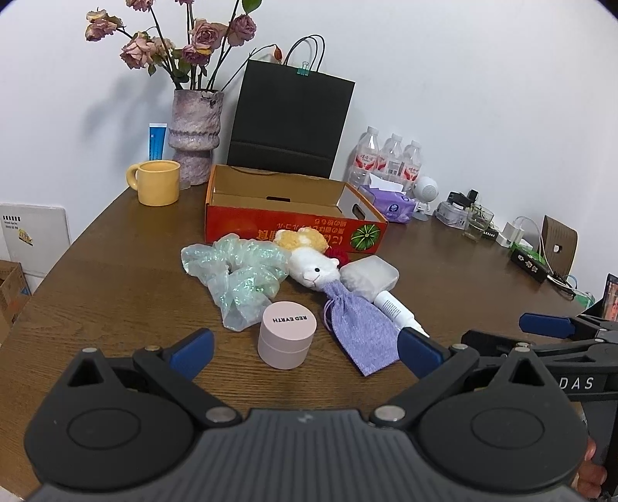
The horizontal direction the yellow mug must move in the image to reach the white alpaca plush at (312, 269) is right.
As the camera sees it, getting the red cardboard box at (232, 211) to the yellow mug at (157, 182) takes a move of 0.185 metres to the left, 0.081 metres up and 0.072 metres forward.
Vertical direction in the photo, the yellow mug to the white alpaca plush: down.
